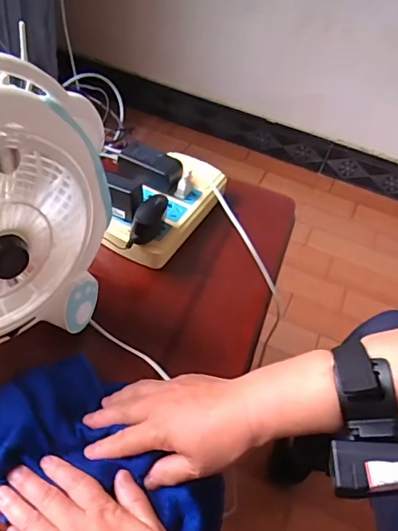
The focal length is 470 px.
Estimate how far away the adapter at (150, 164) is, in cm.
64.4
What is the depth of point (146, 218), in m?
0.544
